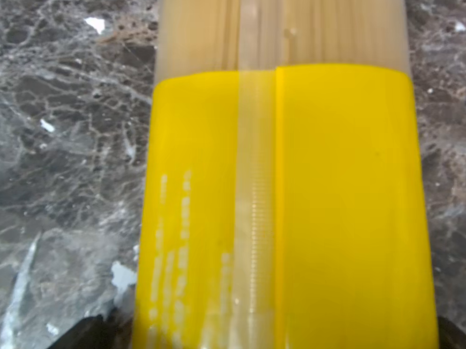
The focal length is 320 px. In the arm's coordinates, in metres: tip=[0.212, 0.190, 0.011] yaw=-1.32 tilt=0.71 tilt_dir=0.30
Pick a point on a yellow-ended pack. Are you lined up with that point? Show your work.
Yellow-ended pack: pixel (285, 323)
Where the gripper would land if lowered straight down: (257, 333)
Gap right in the image ≈ 0.008 m
Gap up in the image ≈ 0.009 m
Image right, in the arm's axes = (cos(yaw), sin(yaw)) = (cos(-1.32), sin(-1.32)) = (0.248, -0.969)
Image up, in the arm's axes = (-sin(yaw), cos(yaw)) = (0.969, 0.248)
Move = gap right · image right + gap up · image up = 0.008 · (0.248, -0.969) + 0.009 · (0.969, 0.248) = (0.011, -0.006) m
Target = tip + move = (0.212, 0.190) + (0.011, -0.006) = (0.223, 0.184) m
Length of the move = √(0.011² + (-0.006)²) = 0.013 m
Lined up (within 0.02 m)? 0.013 < 0.02, so yes
